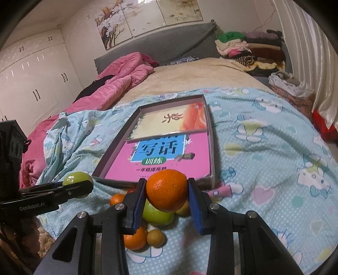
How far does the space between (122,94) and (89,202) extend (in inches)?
32.92

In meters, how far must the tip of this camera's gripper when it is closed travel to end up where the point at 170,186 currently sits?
0.031

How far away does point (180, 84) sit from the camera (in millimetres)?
632

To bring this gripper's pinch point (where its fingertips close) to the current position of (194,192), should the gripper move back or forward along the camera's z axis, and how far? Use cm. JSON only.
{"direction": "back", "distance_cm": 3.8}

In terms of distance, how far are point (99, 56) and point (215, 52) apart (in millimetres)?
2070

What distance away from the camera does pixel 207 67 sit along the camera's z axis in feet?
2.750

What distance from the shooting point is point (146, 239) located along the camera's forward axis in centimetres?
14.4

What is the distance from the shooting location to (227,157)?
206 millimetres

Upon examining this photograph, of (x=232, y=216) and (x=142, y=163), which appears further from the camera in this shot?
(x=142, y=163)

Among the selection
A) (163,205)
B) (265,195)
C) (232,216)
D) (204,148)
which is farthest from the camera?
(204,148)

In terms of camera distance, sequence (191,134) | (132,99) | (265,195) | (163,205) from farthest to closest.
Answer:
(132,99)
(191,134)
(265,195)
(163,205)

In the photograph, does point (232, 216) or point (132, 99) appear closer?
point (232, 216)

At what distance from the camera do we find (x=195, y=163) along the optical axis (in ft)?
0.700

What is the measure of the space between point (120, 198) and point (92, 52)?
2.839 meters

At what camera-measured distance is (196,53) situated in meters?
1.485

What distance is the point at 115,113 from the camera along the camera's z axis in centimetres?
52.3

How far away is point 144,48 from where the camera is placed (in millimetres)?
1579

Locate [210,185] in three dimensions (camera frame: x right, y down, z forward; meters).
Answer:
(0.056, 0.049, 0.160)

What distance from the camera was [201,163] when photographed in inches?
8.23

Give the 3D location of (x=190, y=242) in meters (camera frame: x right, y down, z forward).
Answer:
(0.028, 0.119, 0.132)

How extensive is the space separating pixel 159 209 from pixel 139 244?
8.8 cm

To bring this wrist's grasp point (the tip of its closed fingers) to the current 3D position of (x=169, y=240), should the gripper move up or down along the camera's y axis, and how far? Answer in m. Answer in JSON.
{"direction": "down", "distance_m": 0.089}

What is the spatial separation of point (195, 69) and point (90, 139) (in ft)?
2.829

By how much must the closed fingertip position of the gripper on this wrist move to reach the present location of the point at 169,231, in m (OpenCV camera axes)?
(0.002, 0.080, 0.026)

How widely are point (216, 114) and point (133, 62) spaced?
1537 millimetres

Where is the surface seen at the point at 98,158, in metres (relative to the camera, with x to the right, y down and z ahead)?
(-0.196, 0.028, 0.331)
